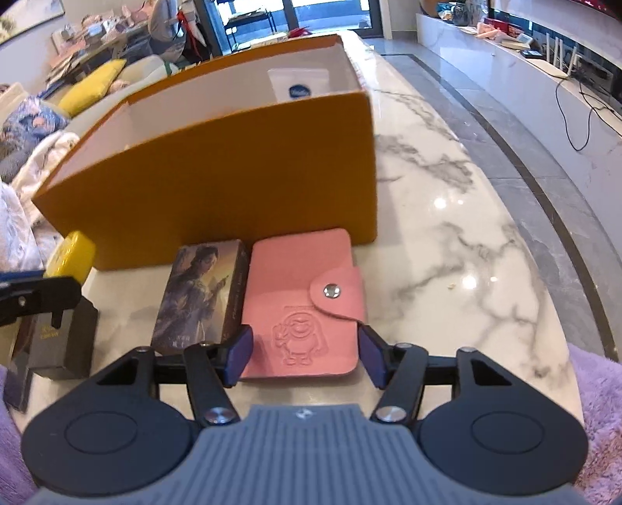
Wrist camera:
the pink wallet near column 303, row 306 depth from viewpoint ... 17.4 cm
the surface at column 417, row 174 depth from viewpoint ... 25.4 cm
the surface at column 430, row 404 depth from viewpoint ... 13.8 cm
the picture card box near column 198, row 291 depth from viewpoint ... 19.1 cm
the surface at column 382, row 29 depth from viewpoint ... 202.3 cm
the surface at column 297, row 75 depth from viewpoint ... 17.6 cm
